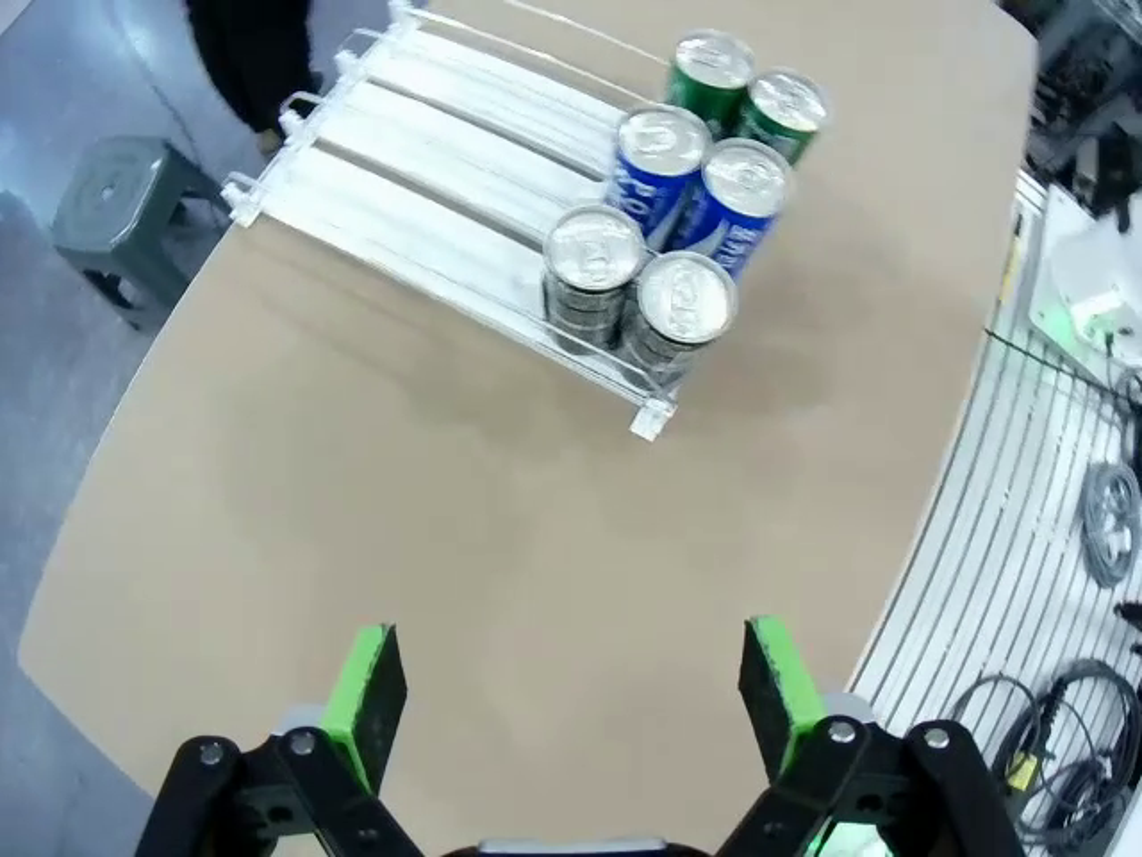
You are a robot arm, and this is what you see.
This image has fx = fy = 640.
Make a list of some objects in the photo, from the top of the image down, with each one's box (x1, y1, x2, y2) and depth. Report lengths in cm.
white rack: [223, 0, 676, 441]; 46.8 cm
green soda can: [666, 30, 755, 141]; 34.2 cm
green soda can: [737, 68, 832, 164]; 34.0 cm
blue soda can: [607, 105, 712, 250]; 33.0 cm
gray plastic stool: [52, 137, 228, 329]; 92.8 cm
blue soda can: [669, 139, 792, 280]; 32.9 cm
silver soda can: [544, 205, 646, 348]; 33.4 cm
silver soda can: [619, 252, 737, 386]; 33.3 cm
gray cable coil: [1080, 462, 1142, 587]; 59.6 cm

